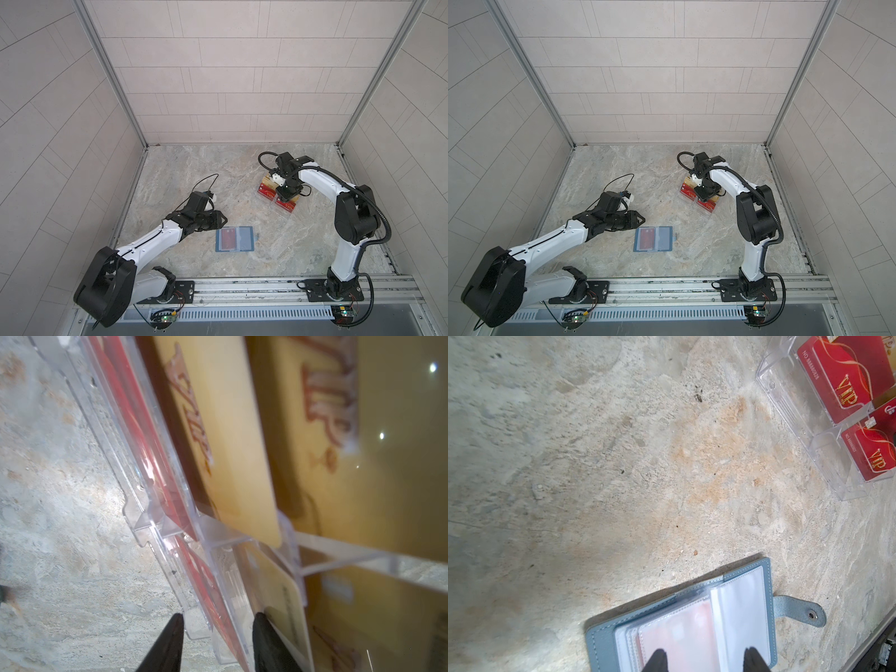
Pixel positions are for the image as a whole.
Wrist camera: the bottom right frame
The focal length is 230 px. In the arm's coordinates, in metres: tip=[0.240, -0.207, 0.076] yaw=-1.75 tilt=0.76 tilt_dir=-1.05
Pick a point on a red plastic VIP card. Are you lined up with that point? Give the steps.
Red plastic VIP card: pixel (875, 455)
Spot straight below the gripper: (644, 616)
Gap right in the image ~ 0.265 m
Gap up in the image ~ 0.130 m
Image right, in the arm's axes = (cos(yaw), sin(yaw)) = (cos(-1.75), sin(-1.75)) = (-0.178, -0.984)
Image up, in the arm's axes = (-sin(yaw), cos(yaw)) = (0.984, -0.178)
Move = gap right * image right + gap up * image up = 0.265 * (-0.178, -0.984) + 0.130 * (0.984, -0.178) = (0.081, -0.284) m
New position = tip + move = (0.240, -0.207) + (0.081, -0.284) = (0.321, -0.491) m
Length of the move = sqrt(0.081**2 + (-0.284)**2) = 0.295 m
Lined up (within 0.02 m)? 0.295 >= 0.02, so no
